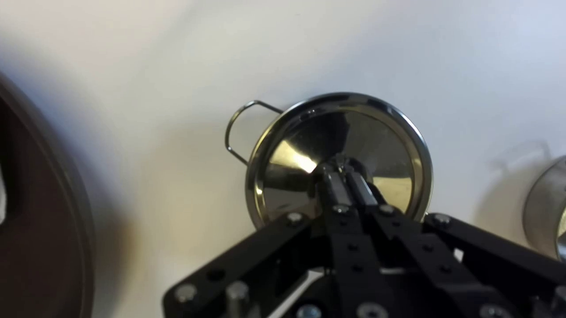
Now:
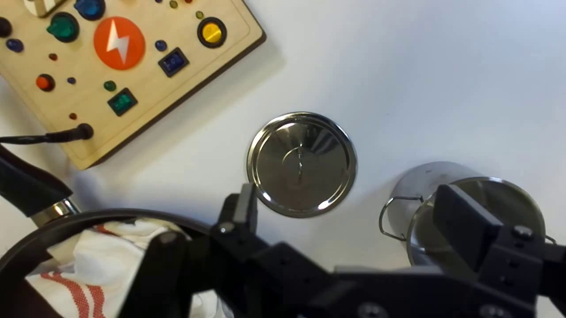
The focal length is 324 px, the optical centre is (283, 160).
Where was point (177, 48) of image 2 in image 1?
out of view
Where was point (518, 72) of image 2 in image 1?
[461, 18]
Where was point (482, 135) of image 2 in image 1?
[398, 83]
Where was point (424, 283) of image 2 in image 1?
on the gripper
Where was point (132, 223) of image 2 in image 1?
out of view
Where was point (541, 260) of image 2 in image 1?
on the gripper
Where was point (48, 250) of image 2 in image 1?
out of view
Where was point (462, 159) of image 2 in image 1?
hidden
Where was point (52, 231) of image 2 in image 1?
out of view
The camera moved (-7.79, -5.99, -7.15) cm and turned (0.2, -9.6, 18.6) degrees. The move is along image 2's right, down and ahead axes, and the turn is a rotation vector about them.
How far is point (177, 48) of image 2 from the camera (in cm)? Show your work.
Match in image 1: out of view, so can't triangulate
Depth ~ 25.8 cm
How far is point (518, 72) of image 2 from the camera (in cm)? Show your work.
Match in image 1: (461, 18)
Lens distortion: small
Corrected for the turn = (461, 18) rotated by (-0.2, 9.6, -18.6) degrees = (475, -58)
Parallax in y = -58 - 72 = -130 px
Pixels from centre = -58 - 160 = -218 px
Depth = (focal length * move down - pixels from centre * move ahead) / parallax = (324 * (-5.99) - (-218) * (-7.15)) / (-130) = (-1940.76 - 1558.7) / (-130) = -3499.46 / (-130) = 26.9 cm
